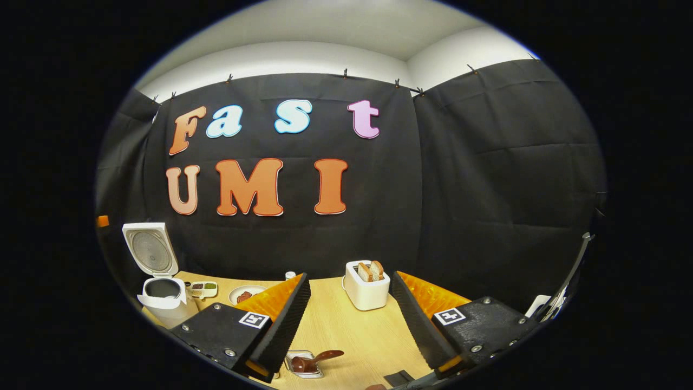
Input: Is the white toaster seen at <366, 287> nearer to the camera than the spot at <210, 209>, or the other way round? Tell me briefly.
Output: The white toaster seen at <366, 287>, I think.
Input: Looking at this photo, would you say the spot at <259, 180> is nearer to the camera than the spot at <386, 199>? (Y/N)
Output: Y
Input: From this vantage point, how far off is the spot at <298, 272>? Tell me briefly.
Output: That's 795 mm.
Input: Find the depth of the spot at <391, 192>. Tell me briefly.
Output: 890 mm.
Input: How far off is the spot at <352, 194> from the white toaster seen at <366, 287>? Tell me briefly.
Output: About 494 mm apart.
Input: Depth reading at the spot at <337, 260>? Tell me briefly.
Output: Estimated at 845 mm.
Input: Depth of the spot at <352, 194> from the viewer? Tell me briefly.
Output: That's 839 mm.
